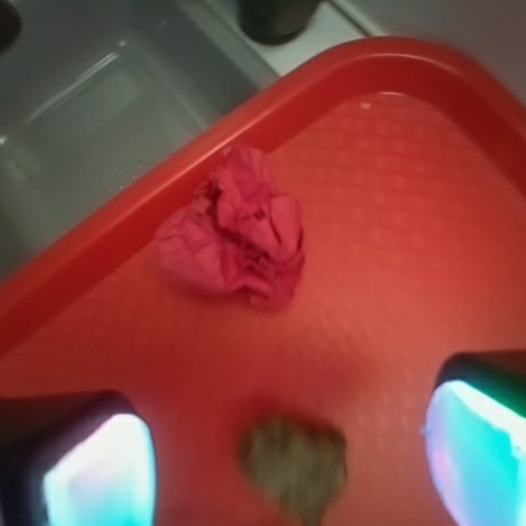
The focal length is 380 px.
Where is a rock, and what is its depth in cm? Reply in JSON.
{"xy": [297, 465], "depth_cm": 10.7}
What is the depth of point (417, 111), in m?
0.160
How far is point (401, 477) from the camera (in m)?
0.131
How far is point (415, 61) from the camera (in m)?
0.152
